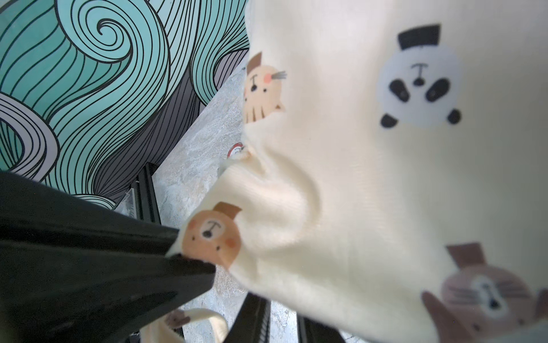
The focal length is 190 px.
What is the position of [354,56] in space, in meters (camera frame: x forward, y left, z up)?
(0.078, -0.032, 0.043)

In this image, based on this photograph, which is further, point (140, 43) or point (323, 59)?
point (140, 43)

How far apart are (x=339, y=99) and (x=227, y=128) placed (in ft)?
0.937

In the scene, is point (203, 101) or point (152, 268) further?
point (203, 101)

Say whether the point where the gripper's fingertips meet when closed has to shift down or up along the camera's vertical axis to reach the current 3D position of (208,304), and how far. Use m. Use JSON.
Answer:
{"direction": "down", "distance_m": 0.099}

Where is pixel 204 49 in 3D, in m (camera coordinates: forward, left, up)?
(0.423, 0.157, 0.248)

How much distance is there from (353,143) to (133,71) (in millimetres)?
463

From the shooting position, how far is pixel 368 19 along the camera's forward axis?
2.99 inches

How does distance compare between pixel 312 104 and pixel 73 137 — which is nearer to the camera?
pixel 312 104

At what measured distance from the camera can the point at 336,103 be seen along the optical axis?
0.257 ft

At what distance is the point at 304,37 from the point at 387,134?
0.058 metres

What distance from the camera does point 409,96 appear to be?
68 mm

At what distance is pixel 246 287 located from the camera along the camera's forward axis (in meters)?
0.068

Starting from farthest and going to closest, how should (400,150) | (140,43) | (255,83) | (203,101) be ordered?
(203,101) > (140,43) > (255,83) > (400,150)

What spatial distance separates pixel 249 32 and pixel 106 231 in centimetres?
11.3

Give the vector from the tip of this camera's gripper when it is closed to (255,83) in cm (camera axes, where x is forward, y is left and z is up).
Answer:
(0.9, 1.1, 9.5)

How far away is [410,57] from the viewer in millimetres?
69

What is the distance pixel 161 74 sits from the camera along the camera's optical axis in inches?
15.78

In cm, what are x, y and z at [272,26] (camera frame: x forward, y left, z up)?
(10.1, 0.2, 7.1)

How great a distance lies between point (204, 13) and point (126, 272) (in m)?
0.478

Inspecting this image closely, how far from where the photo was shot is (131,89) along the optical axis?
38.7 centimetres

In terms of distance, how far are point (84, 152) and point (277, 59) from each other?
51.0cm

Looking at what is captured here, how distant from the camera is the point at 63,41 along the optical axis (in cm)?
30.2

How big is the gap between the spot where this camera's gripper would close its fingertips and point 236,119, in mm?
281

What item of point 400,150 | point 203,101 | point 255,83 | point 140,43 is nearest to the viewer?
point 400,150

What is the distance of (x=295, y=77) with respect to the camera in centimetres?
9.1

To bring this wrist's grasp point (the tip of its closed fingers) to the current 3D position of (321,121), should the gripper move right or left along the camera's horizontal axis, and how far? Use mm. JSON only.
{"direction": "right", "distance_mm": 19}
